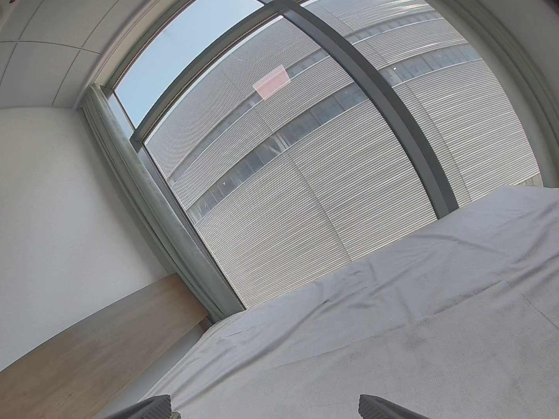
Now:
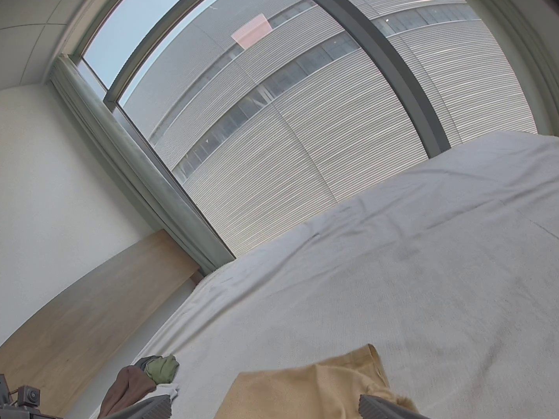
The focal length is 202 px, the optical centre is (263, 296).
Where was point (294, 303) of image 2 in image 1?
[303, 381]
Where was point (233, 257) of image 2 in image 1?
[242, 307]
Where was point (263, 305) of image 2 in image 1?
[272, 376]
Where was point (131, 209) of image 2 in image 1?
[147, 251]
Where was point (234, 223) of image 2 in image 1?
[245, 275]
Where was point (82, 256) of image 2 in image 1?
[95, 292]
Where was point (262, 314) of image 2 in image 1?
[271, 387]
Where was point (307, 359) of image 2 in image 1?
out of view
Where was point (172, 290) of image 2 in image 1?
[180, 335]
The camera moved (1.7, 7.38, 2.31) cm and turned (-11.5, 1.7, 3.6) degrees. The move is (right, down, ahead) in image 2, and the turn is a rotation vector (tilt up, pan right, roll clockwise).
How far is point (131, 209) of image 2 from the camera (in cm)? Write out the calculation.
Match in image 1: (147, 251)
Lens distortion: too large to triangulate
Depth ≈ 120.6 cm
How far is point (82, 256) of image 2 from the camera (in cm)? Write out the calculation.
Match in image 1: (95, 292)
Lens distortion: too large to triangulate
Depth ≈ 86.9 cm
